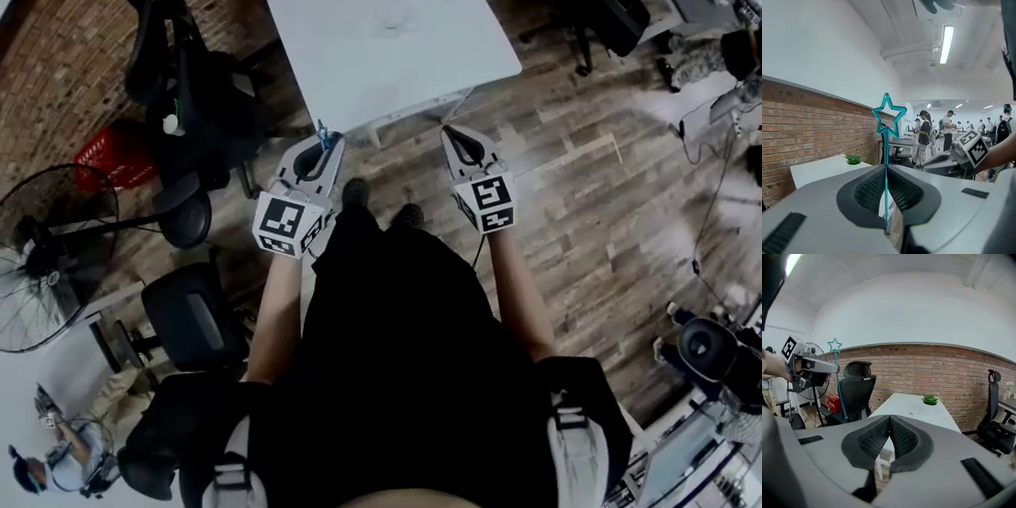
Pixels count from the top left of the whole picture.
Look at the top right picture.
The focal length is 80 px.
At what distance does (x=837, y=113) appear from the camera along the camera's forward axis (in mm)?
943

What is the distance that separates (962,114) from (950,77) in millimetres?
2417

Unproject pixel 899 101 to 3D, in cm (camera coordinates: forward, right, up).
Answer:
(313.4, 41.1, 96.1)

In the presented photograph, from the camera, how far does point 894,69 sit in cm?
263.3

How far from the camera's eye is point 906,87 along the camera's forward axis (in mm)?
3167

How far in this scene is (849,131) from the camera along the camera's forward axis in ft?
3.798

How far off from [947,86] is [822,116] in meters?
3.800

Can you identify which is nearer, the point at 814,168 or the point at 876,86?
the point at 814,168

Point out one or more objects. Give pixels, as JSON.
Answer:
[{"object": "thin teal star stick", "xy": [886, 185]}]

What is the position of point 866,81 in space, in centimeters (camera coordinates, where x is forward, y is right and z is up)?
(124.4, -36.3, 74.2)

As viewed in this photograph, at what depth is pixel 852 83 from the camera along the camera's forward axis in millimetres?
968

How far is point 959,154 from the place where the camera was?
7.84 inches

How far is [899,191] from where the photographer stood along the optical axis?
78 mm

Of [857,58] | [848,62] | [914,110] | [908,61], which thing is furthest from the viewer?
[914,110]

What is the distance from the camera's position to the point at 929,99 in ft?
9.720

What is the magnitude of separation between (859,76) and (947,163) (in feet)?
4.413

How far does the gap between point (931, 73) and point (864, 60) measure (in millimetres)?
2816

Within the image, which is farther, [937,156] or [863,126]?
[863,126]
